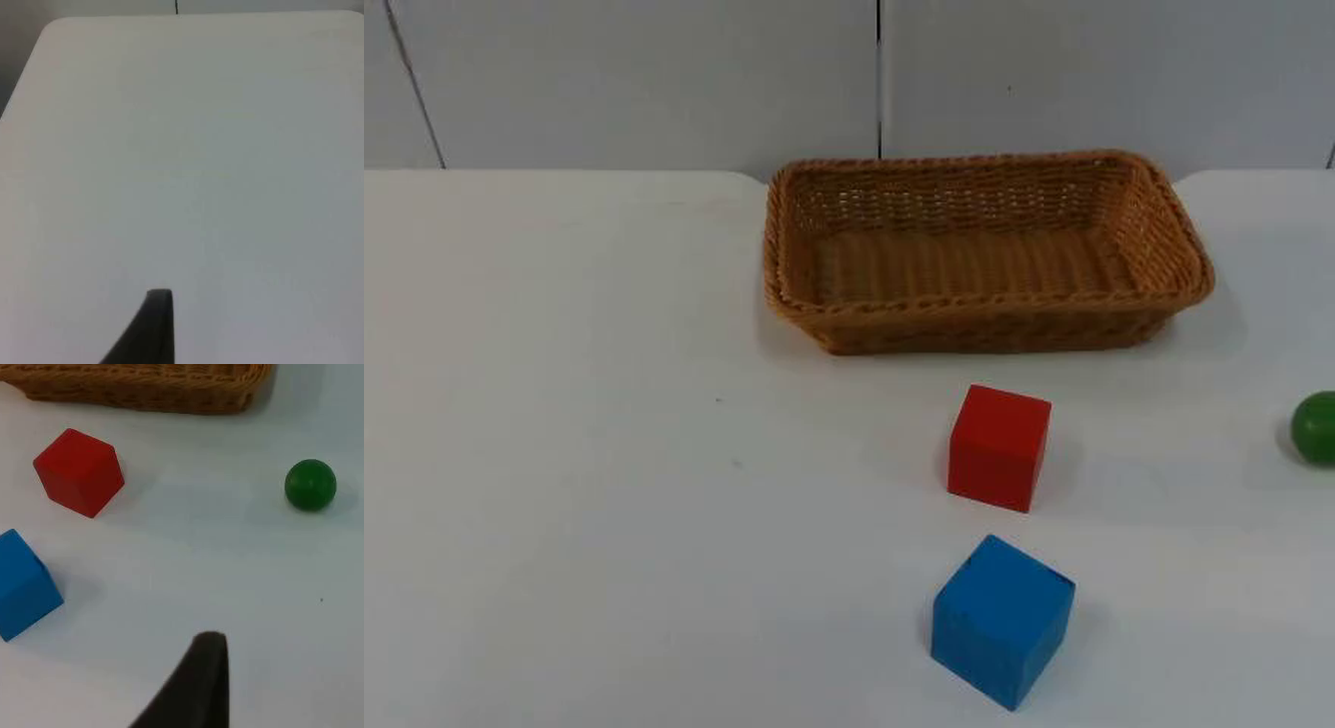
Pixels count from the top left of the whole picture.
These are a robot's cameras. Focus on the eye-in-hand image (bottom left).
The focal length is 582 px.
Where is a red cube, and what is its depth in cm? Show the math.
Pixel: (79, 471)
Edges: (52, 443), (109, 500)
Size in the image = sqrt((109 - 52)**2 + (500 - 443)**2) = 81 px
Real size ~ 6.8 cm
Distance = focal length * real size / size in the image = 582 * 6.8 / 81 = 48.9 cm
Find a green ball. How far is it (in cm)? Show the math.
Pixel: (310, 484)
Edges: (310, 459), (310, 511)
Size in the image = 511 - 459 = 52 px
Real size ~ 4.5 cm
Distance = focal length * real size / size in the image = 582 * 4.5 / 52 = 50.4 cm
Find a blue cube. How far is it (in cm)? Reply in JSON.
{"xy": [8, 582], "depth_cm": 41.0}
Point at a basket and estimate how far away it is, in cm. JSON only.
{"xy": [121, 394], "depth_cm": 58.0}
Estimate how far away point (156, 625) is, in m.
0.441
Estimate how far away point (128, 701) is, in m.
0.404
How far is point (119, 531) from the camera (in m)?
0.501
